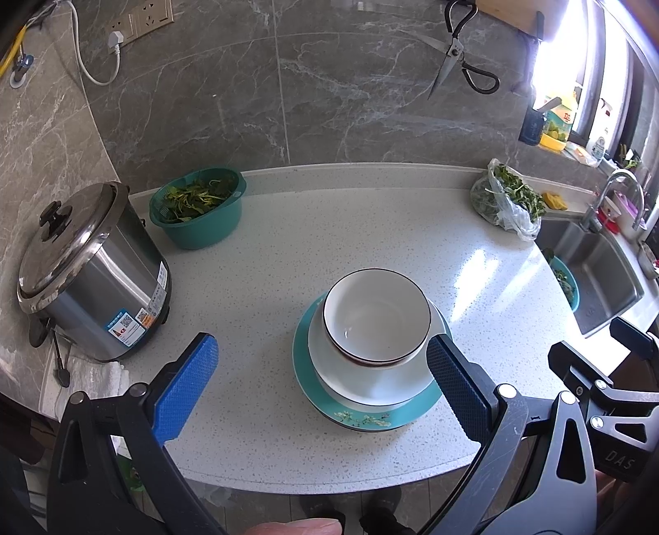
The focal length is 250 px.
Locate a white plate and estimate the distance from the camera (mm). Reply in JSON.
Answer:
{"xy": [363, 381], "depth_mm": 176}

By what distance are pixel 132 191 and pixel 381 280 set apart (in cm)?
48.5

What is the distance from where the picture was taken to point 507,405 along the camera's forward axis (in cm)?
5.8

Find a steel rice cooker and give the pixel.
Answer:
(87, 272)

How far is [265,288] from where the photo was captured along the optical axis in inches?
11.94

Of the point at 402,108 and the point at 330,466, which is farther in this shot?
the point at 402,108

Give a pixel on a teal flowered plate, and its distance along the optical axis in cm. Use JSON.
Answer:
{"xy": [371, 420], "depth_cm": 18.1}

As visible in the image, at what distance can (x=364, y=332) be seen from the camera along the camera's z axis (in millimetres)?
198

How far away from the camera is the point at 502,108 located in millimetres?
306

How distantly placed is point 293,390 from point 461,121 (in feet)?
1.516

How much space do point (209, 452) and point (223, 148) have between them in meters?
0.413

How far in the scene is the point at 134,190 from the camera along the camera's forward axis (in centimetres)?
37.9

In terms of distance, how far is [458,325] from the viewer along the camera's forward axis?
0.266m

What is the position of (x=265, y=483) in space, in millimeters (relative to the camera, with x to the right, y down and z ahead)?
(-55, 197, 165)

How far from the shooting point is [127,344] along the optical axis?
21.3 centimetres

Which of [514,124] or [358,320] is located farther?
[514,124]

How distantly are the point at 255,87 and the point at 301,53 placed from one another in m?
0.081

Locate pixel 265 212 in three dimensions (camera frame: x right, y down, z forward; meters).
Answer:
(-0.096, -0.087, 0.392)

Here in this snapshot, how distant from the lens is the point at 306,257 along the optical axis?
0.333 m
